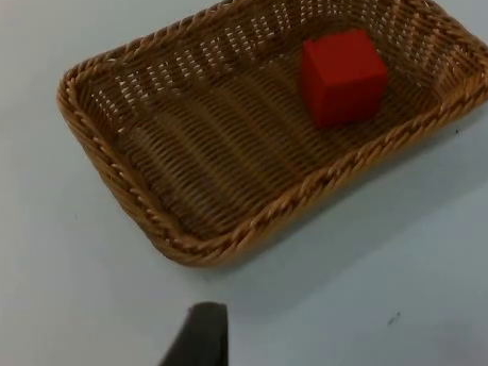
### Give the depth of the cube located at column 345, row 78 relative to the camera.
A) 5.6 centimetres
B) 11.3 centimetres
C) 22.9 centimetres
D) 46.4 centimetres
D

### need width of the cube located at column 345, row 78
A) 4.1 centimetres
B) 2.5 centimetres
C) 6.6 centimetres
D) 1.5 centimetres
C

